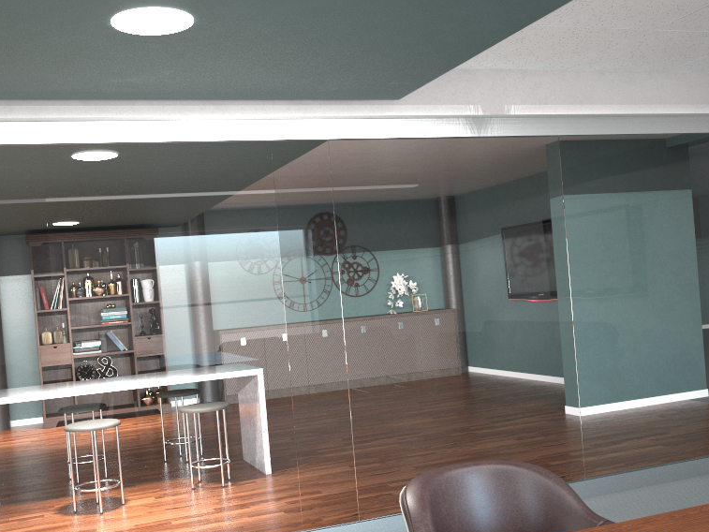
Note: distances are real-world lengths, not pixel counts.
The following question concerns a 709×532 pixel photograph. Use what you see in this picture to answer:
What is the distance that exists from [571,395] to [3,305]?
9.12ft

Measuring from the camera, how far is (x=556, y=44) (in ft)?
12.4

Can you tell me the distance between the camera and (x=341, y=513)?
12.5 ft

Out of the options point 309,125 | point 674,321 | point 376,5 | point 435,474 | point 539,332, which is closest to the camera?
point 435,474

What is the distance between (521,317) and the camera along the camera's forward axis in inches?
166

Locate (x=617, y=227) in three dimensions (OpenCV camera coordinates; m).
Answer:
(1.40, -0.20, 4.47)

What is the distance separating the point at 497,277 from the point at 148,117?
6.09ft

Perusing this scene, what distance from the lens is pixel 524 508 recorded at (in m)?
1.85

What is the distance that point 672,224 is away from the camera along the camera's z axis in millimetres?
4603

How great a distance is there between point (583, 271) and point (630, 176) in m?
0.60

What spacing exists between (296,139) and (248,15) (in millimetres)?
1281

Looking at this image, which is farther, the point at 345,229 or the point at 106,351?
the point at 345,229

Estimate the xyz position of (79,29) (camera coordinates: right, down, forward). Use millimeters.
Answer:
(-836, -717, 2522)

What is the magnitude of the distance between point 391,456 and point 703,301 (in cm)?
203

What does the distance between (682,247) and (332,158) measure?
2.08 m

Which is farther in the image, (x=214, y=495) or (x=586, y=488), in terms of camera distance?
(x=586, y=488)

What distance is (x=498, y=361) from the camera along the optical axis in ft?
13.6

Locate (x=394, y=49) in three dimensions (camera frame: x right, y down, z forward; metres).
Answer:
(0.14, -0.78, 3.05)

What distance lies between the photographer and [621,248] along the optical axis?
4.47m

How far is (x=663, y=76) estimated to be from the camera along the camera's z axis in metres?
4.51

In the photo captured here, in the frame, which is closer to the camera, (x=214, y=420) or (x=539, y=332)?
(x=214, y=420)

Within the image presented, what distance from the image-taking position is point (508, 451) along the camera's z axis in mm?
4152

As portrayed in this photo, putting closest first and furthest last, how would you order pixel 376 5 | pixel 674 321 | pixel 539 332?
pixel 376 5
pixel 539 332
pixel 674 321
